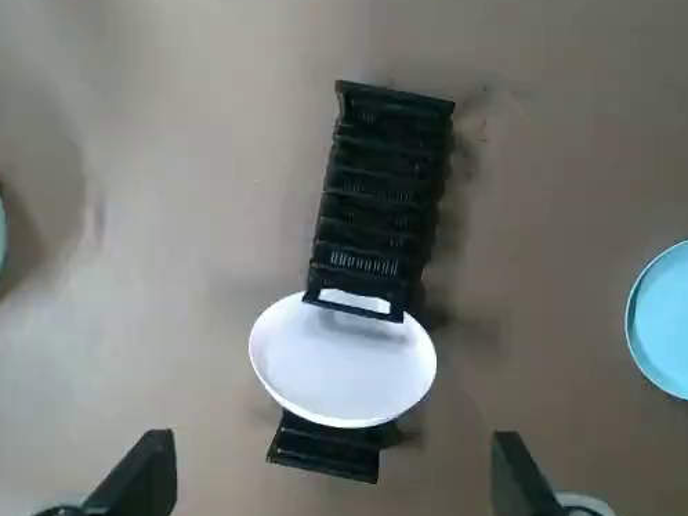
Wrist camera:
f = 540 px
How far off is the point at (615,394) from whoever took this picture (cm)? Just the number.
60.3
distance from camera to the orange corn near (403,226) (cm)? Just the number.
Orange corn not visible.
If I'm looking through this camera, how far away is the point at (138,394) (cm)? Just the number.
65.4
